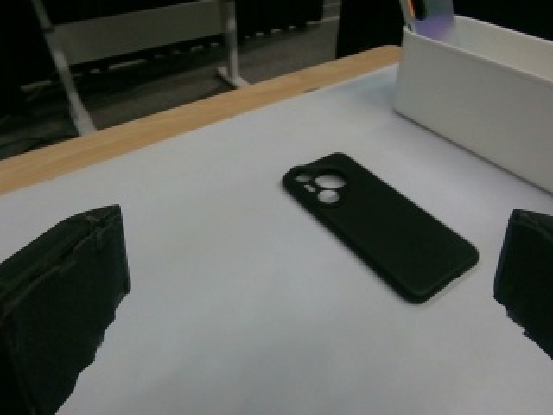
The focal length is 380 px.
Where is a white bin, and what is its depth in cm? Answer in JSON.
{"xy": [515, 113], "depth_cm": 33.3}
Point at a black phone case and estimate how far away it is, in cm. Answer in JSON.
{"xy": [381, 225], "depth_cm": 29.9}
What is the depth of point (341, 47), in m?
1.580
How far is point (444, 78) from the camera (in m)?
0.375
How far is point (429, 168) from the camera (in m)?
0.371
